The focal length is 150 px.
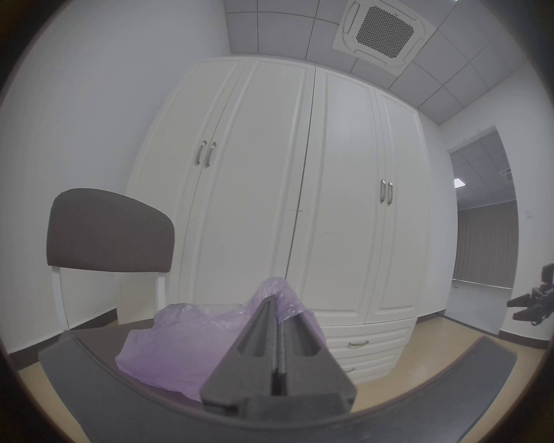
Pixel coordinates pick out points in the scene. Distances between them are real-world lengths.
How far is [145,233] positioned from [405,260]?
1032 mm

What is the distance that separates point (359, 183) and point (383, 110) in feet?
1.838

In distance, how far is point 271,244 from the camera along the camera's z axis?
0.532 meters

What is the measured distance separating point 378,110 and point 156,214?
45.74 inches

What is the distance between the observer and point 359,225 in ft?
1.836

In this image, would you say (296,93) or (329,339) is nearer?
(329,339)

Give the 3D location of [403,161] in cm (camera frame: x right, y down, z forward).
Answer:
(67.0, -31.9, 60.3)

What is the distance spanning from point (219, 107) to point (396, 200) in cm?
93.3

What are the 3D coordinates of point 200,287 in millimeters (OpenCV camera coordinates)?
(-289, 248, 503)

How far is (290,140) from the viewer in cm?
56.8

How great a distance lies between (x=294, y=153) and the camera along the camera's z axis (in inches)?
22.21

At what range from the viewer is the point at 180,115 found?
21.72 inches

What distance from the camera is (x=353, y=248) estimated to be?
552 mm

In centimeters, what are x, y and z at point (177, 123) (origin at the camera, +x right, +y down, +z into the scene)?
(-46.9, -46.4, 54.7)

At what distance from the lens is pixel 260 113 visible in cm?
57.1

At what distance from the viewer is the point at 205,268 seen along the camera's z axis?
510 mm

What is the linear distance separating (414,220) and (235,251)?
2.788ft

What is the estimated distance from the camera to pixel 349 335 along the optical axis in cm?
51.6

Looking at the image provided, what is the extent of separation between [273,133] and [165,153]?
1.594 feet
